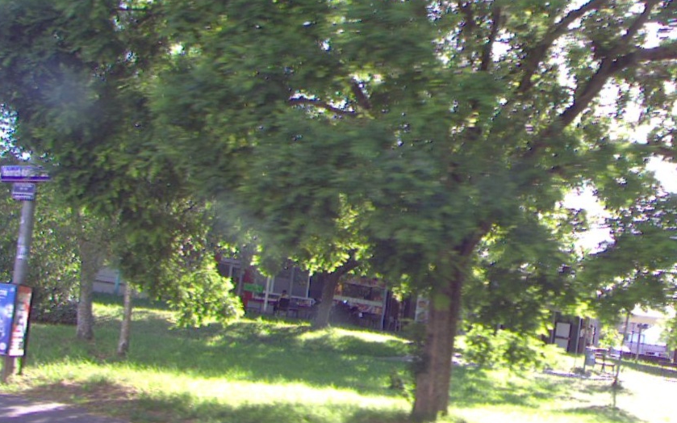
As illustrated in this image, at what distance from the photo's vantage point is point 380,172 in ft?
15.9

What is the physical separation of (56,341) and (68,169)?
30.4ft

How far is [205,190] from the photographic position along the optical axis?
6.05 metres

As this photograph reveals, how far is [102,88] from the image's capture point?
915cm

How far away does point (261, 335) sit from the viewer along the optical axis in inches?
1017

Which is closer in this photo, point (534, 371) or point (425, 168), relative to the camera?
point (425, 168)

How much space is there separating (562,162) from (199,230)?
7.90 metres

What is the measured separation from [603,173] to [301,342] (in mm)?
20202

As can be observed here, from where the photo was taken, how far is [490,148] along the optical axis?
603cm

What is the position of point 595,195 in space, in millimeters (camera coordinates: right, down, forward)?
(1951, -121, 5963)

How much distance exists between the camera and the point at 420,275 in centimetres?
763

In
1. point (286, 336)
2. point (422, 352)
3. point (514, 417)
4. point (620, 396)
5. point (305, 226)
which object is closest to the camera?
point (305, 226)

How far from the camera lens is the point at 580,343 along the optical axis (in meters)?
50.6

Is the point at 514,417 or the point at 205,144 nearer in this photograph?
the point at 205,144

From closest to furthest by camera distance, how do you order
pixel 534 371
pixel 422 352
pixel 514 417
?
pixel 422 352 < pixel 534 371 < pixel 514 417

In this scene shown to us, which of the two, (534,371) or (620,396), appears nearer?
(534,371)

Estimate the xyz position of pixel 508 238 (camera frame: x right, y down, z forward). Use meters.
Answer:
(1.29, 0.19, 5.96)

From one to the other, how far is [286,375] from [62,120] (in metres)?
9.62

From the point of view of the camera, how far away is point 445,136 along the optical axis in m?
5.09

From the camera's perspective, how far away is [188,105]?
18.9ft

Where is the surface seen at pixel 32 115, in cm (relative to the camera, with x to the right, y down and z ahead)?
(-337, -99, 954)

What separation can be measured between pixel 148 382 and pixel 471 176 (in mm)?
7098

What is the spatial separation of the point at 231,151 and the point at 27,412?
4520 millimetres
